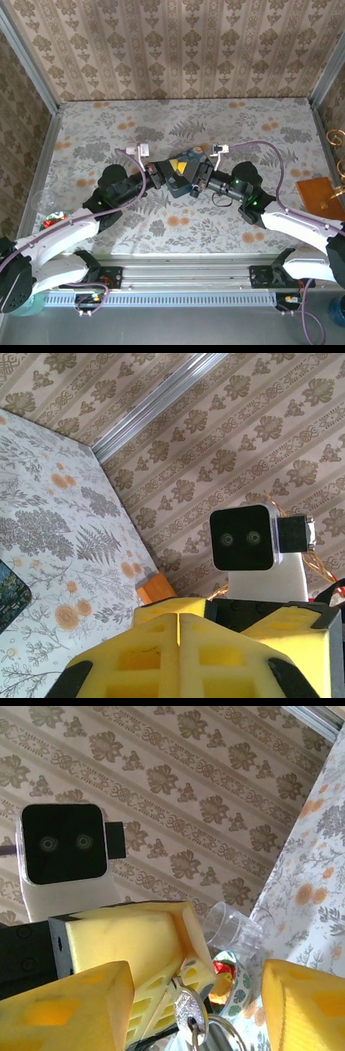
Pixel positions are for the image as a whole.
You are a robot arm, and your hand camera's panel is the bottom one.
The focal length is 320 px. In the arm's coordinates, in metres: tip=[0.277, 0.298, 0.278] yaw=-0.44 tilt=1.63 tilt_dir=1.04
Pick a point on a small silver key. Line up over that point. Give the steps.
Small silver key: at (188, 1010)
Going straight down, the gripper lands at: (196, 976)
Offset right in the picture ≈ -0.020 m
Offset up in the picture ≈ 0.010 m (as if seen from straight overhead; perspective puts the point's pixel below the landing spot)
Picture right, in the arm's axes = (cos(yaw), sin(yaw)) = (cos(-0.44), sin(-0.44)) = (0.905, -0.426)
Picture up, in the arm's axes = (-sin(yaw), cos(yaw)) = (0.426, 0.905)
Move = offset right · picture right + offset up · picture up = -0.020 · (0.905, -0.426) + 0.010 · (0.426, 0.905) = (-0.014, 0.018) m
New position = tip + move = (0.277, 0.298) + (-0.014, 0.018) = (0.263, 0.316) m
Length of the move = √((-0.014)² + 0.018²) = 0.023 m
Lined up to begin with (within 0.02 m)? 0.023 ≥ 0.02, so no
